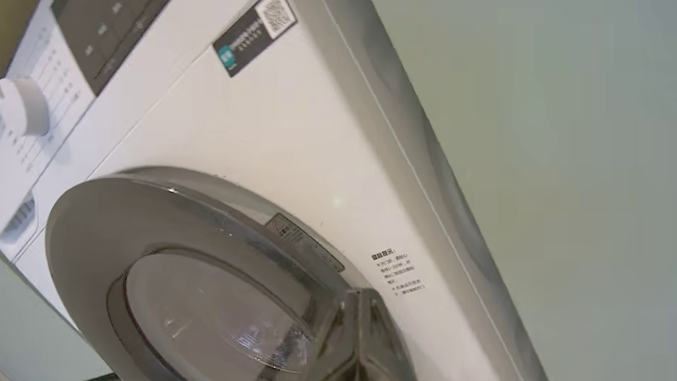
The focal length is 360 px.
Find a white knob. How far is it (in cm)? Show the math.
Pixel: (23, 105)
Edges: (22, 77), (22, 136)
Size in pixels = 136 - 77 = 59 px
Physical size ≈ 5.5 cm
Distance from the camera = focal length * physical size / size in pixels = 360 * 5.5 / 59 = 33.6 cm
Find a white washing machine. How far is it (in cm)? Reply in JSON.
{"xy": [253, 146], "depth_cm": 27.9}
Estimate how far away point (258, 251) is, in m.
0.288
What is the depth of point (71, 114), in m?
0.331
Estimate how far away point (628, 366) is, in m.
0.300
